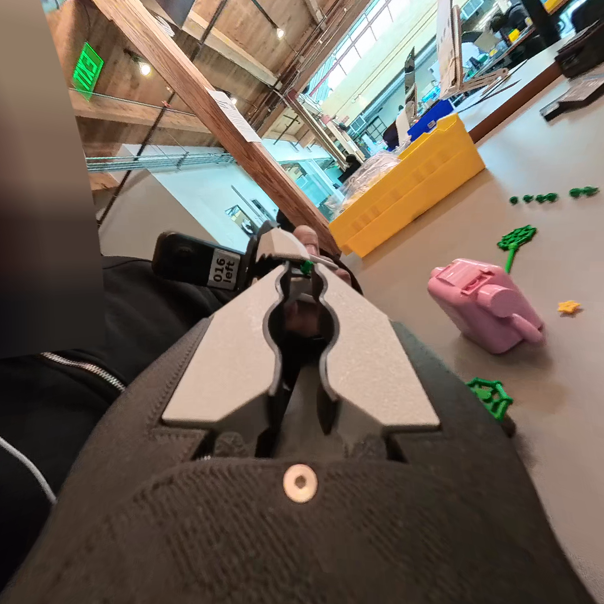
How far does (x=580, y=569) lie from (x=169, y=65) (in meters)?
2.44

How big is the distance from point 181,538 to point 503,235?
1.080 feet

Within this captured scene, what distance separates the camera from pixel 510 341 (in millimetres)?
168

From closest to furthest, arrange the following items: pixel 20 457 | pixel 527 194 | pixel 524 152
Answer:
pixel 20 457
pixel 527 194
pixel 524 152

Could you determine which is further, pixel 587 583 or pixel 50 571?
pixel 587 583

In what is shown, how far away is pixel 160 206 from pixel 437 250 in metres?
4.26

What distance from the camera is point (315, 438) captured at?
246 millimetres

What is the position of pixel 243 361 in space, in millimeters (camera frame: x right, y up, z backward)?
(-16, -17, -80)

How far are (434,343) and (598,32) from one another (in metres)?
0.62

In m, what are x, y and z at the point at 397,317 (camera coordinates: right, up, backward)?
(0.102, -0.016, -0.298)

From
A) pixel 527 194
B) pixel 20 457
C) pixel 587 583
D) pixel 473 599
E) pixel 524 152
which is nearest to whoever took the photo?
pixel 473 599

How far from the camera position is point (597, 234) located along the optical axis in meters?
0.19

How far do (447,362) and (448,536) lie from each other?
0.17m

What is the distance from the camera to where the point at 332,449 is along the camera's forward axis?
22.0 centimetres

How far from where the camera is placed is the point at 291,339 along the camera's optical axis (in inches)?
15.58

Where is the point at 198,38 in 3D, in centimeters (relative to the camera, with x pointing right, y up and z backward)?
(-113.7, 291.0, -295.4)

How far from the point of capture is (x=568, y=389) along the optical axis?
13.3 centimetres

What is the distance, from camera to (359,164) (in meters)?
4.36

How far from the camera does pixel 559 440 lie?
0.400ft

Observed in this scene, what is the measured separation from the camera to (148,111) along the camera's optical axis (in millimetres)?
3490

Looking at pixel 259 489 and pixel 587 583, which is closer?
pixel 259 489

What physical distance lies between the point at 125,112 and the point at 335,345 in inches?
168.81
